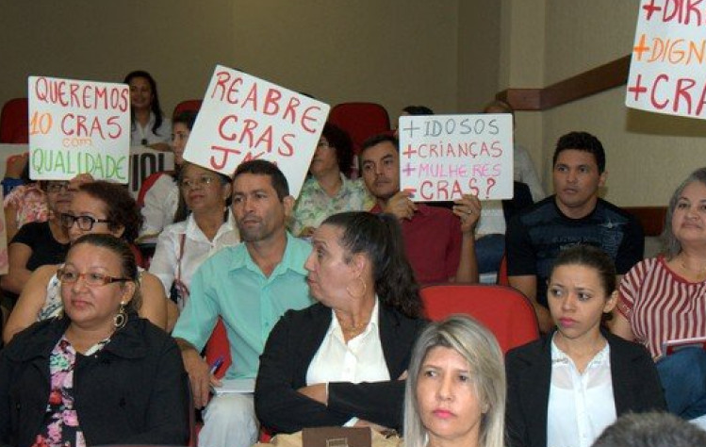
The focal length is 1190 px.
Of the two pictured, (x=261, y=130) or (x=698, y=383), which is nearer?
(x=698, y=383)

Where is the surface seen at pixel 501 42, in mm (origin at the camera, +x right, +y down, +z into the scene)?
(1054, -1278, 8423)

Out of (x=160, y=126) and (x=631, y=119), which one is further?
(x=160, y=126)

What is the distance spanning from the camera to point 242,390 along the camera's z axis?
12.8ft

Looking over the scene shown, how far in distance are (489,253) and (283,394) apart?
2569 millimetres

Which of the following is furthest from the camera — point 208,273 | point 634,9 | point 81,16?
point 81,16

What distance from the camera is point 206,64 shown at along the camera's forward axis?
34.6 feet

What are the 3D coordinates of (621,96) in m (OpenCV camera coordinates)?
(1.41, -0.67, 6.26)

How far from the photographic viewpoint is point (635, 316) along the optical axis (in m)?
4.15

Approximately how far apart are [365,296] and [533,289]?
145cm

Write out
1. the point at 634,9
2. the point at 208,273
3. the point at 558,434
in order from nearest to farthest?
the point at 558,434
the point at 208,273
the point at 634,9

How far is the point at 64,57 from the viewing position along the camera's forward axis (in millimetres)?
10506

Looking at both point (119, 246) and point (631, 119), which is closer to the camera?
point (119, 246)

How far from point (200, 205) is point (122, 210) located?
62 cm

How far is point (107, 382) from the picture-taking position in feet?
11.5

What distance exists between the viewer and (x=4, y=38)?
34.5 feet

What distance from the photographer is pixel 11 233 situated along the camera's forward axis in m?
5.91

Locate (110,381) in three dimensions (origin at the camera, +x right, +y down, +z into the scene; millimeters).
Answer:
(-719, 469, 3510)

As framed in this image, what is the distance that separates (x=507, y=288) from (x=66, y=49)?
7.39 m

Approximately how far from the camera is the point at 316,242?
3.76m

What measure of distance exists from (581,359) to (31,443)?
1.65m

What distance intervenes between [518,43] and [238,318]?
14.7 feet

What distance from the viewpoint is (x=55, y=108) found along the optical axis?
5.28 meters
